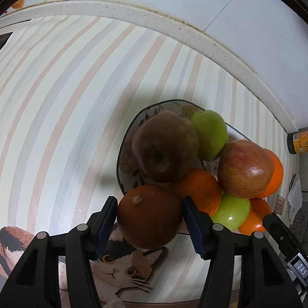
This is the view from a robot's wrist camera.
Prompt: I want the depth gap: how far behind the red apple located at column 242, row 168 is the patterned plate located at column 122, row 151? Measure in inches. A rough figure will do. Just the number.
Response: 1

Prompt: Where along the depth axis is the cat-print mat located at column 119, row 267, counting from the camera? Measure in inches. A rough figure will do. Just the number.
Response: 6

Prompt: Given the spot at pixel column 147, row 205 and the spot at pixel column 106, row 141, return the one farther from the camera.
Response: spot at pixel column 106, row 141

